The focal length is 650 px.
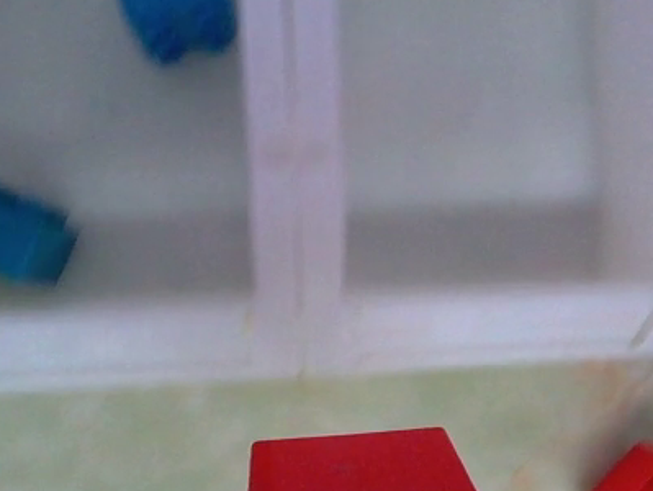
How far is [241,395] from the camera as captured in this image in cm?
22.1

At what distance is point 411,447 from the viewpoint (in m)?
0.094

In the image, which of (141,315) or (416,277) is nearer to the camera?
(141,315)

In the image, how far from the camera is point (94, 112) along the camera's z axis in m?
0.225

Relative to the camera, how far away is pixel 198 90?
0.227 m

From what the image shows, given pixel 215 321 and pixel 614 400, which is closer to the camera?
pixel 215 321

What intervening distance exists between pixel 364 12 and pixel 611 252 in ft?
0.397

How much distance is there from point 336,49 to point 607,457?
175 millimetres

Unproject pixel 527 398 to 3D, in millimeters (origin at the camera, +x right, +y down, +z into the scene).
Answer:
(73, 55, 226)

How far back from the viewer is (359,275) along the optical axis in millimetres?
223

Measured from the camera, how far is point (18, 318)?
17.7 cm

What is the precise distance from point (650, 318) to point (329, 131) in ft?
0.378

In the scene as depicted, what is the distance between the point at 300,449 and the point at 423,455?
19 millimetres

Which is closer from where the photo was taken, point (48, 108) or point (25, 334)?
point (25, 334)

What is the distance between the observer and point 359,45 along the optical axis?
0.757 ft

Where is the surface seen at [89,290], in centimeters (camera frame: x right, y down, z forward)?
(-8.0, 1.5, 22.0)

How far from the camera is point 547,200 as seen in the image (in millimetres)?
230
